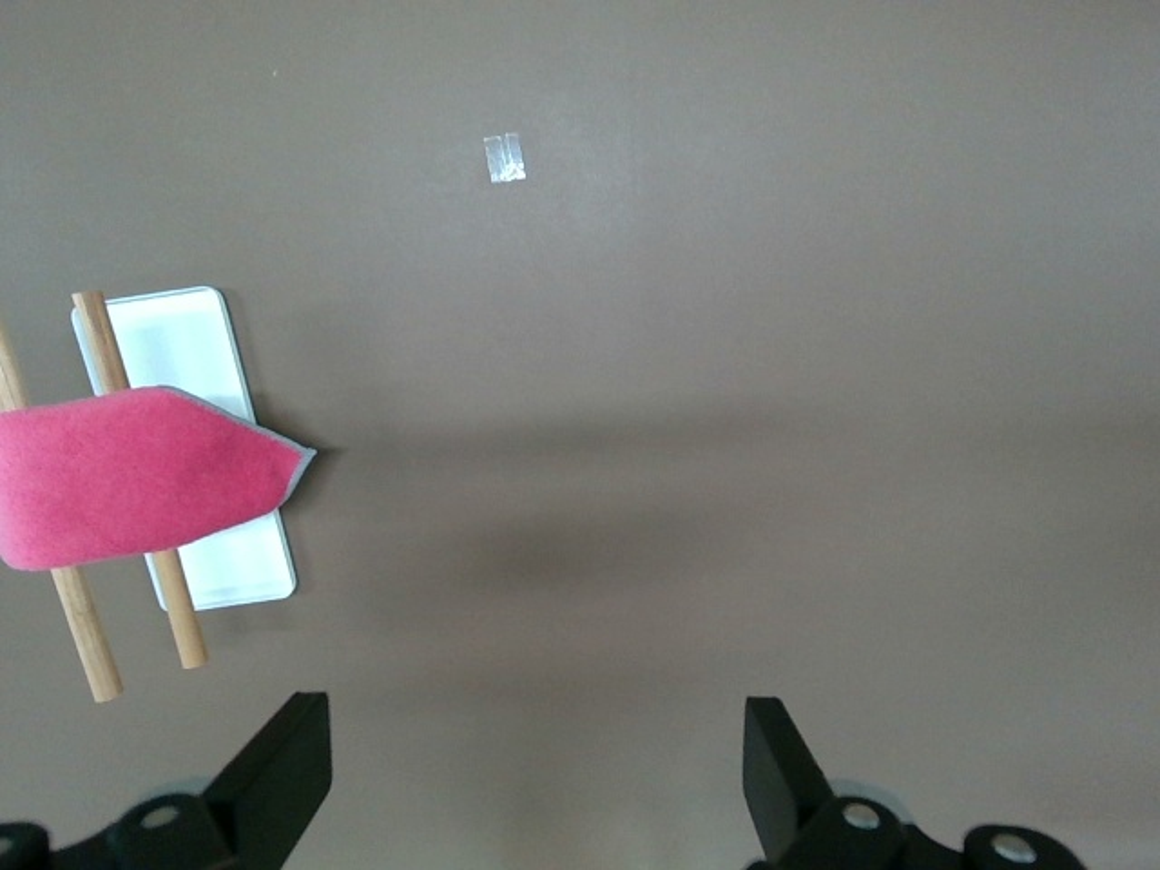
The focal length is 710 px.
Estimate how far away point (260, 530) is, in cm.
53.7
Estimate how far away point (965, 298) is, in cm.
51.3
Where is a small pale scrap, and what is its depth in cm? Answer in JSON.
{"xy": [506, 160], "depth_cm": 48.4}
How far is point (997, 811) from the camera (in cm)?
61.6
